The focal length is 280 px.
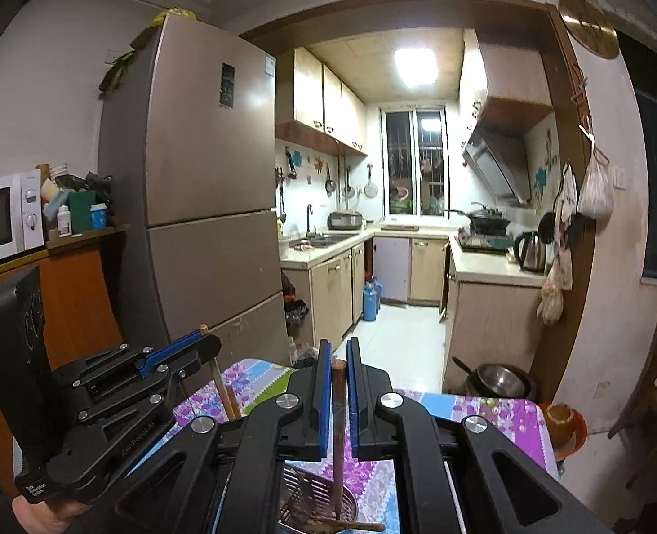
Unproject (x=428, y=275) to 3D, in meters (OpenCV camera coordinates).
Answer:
(1.008, 0.086, 2.675)

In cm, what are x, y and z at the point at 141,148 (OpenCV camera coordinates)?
(-52.2, -33.3, 58.9)

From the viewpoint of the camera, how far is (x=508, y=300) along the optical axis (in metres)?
1.147

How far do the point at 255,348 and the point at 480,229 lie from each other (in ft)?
5.245

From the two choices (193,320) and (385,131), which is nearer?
(193,320)

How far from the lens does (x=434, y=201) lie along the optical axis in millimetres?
3047

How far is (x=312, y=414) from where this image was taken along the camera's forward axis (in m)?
0.076

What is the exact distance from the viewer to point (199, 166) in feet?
2.393

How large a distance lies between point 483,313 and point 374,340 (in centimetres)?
112.6

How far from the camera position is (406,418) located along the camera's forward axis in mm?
67

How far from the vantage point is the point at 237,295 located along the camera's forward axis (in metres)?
0.934

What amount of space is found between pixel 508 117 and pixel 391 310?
2110 mm

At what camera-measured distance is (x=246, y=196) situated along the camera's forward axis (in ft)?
3.071

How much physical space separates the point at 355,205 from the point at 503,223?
1.926 meters

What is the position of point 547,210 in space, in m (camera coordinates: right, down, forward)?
(1.223, -0.331, 1.176)

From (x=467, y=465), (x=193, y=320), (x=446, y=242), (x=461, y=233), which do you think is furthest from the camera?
(x=446, y=242)

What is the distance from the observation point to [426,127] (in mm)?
2828

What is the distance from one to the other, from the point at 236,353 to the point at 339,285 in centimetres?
115.1

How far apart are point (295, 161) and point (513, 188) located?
5.958 feet

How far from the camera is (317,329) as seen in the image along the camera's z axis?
1.720 meters

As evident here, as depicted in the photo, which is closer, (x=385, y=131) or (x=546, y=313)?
(x=546, y=313)

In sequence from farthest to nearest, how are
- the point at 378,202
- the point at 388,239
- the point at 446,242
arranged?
the point at 378,202
the point at 388,239
the point at 446,242

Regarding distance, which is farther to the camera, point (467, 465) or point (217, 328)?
point (217, 328)
